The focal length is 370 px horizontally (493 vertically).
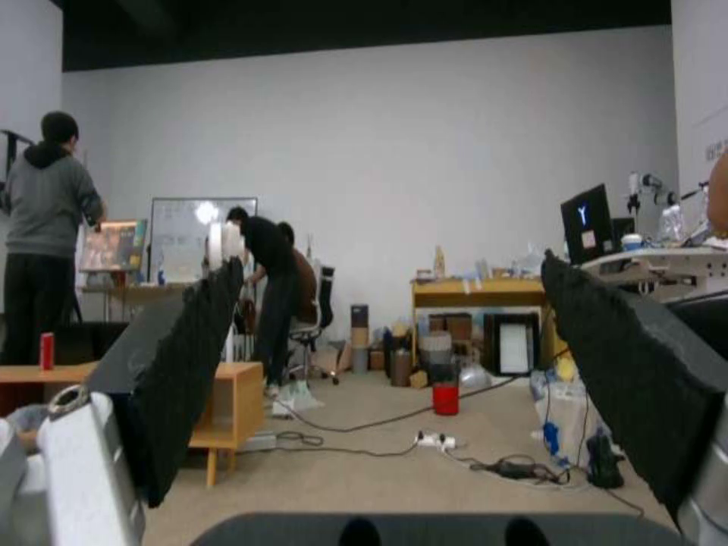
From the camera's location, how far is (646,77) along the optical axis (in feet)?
14.356

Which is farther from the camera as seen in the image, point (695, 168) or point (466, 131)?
point (466, 131)

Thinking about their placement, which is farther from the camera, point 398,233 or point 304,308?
point 398,233

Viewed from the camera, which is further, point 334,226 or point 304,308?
point 334,226

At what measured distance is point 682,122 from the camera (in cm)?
348.8

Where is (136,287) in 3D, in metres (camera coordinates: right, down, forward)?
(-1.871, 0.077, 3.026)

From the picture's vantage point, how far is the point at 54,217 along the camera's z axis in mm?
2477

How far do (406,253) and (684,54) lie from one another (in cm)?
301.3

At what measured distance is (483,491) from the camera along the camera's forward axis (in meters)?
1.564

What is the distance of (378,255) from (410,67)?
6.135ft

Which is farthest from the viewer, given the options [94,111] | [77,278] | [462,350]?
[94,111]

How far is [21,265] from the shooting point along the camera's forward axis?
2.370m

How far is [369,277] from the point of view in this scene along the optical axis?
4.451m

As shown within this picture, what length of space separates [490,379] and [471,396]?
39.4 cm

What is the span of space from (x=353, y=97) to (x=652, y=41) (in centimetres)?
362.7

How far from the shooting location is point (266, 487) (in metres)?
1.618

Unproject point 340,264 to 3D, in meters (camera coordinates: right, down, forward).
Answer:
(-0.286, -0.094, 4.513)

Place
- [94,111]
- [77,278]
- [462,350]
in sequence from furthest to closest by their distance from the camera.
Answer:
[94,111]
[462,350]
[77,278]

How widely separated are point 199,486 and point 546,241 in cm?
400.4

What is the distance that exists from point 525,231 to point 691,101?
5.490 feet

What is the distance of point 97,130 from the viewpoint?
16.434ft

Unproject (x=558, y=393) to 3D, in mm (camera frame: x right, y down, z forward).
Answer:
(932, 430, 1767)

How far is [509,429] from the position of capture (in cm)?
227.6
